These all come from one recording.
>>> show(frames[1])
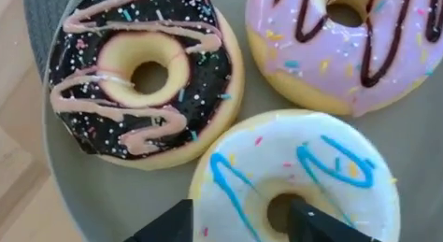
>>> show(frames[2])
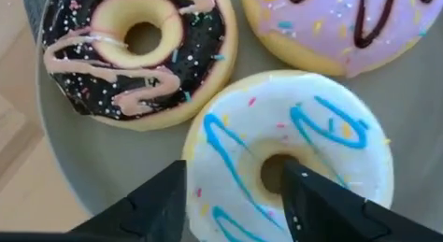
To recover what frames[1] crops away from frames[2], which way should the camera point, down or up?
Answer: down
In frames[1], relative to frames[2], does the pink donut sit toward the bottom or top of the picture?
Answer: bottom
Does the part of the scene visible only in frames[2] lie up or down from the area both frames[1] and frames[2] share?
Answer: down
